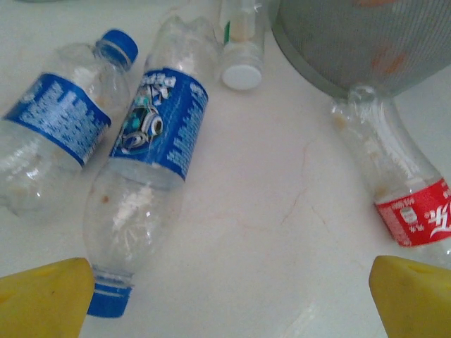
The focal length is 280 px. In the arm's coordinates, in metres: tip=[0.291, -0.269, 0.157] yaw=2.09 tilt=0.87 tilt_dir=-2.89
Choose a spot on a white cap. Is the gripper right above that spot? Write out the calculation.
White cap: at (243, 66)
Where the gripper would land: (177, 276)
Error right in the picture ≈ 0.043 m
Error up in the picture ≈ 0.178 m
Picture right, in the arm's axes = (cos(yaw), sin(yaw)) = (cos(2.09), sin(2.09)) = (-0.496, 0.868)
Picture up, in the arm's axes = (-sin(yaw), cos(yaw)) = (-0.868, -0.496)
Move = error right · picture right + error up · picture up = 0.043 · (-0.496, 0.868) + 0.178 · (-0.868, -0.496) = (-0.176, -0.051) m
Goal = tip + move = (0.291, -0.269) + (-0.176, -0.051) = (0.115, -0.320) m
Distance to move = √((-0.176)² + (-0.051)²) = 0.183 m
Lined up (within 0.02 m)? 0.183 ≥ 0.02, so no
